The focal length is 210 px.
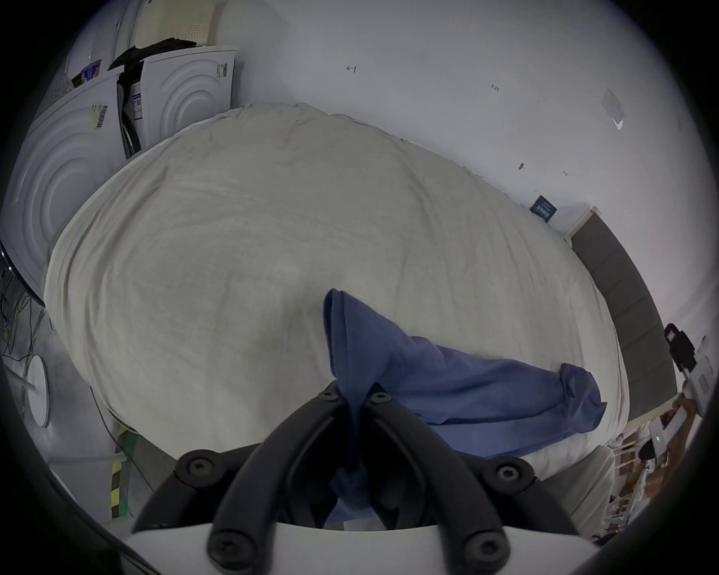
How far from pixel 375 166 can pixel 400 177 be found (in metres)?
0.07

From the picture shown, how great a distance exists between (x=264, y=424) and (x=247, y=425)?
1.8 centimetres

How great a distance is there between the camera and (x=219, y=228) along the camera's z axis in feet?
0.90

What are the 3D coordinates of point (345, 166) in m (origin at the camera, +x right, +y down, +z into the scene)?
(-0.036, -0.295, 0.459)

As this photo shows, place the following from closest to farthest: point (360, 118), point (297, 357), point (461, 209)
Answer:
1. point (297, 357)
2. point (461, 209)
3. point (360, 118)

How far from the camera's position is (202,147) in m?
0.39

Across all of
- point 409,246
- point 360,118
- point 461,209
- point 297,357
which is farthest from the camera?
point 360,118

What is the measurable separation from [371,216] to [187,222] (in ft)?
1.07

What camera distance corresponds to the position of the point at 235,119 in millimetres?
546

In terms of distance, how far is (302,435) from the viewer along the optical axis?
2.34 inches

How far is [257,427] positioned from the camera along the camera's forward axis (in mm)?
171

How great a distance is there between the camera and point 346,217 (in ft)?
1.17

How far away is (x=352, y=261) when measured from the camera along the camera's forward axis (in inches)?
12.19

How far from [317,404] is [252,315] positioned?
0.19m

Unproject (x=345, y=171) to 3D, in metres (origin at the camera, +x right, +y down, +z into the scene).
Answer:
(-0.034, -0.269, 0.443)

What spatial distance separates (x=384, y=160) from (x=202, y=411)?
68.0 centimetres

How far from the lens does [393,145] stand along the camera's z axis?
677mm

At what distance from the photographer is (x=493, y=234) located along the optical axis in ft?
1.63

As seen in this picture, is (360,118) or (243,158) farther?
(360,118)

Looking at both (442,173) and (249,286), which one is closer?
(249,286)

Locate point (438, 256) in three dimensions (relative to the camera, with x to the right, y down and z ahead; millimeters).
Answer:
(144, -58, 370)

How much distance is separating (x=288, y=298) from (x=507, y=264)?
497 mm

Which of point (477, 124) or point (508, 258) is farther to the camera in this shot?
point (477, 124)
